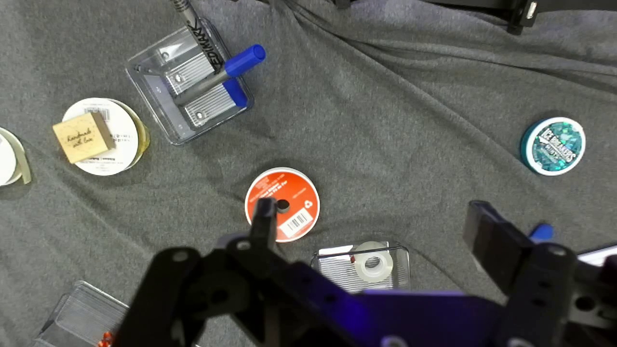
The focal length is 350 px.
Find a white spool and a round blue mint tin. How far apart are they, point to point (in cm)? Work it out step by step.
White spool: at (376, 273), depth: about 50.9 cm
Round blue mint tin: at (553, 139), depth: about 47.9 cm
Difference in the image plane: about 30.3 cm
Depth difference = 50.9 - 47.9 = 3.0 cm
Distance = sqrt(difference in the image plane^2 + depth difference^2) = sqrt(30.3^2 + 3.0^2) = 30.4 cm
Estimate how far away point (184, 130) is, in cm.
41.9
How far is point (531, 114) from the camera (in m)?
0.49
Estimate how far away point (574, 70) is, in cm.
47.1
